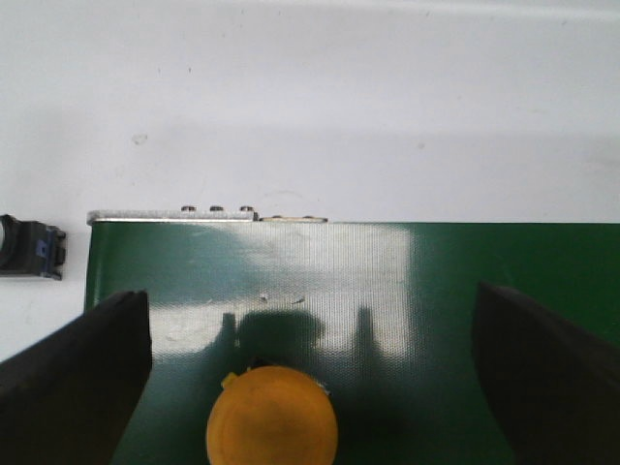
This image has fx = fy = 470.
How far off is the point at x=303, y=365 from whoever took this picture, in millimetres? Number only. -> 211
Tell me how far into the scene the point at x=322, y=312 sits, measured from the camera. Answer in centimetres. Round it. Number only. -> 22
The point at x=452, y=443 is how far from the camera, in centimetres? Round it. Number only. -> 21
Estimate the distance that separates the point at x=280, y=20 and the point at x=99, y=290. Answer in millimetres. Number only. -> 214
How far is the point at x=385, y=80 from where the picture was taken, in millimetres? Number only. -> 321
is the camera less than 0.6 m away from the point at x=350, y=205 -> yes
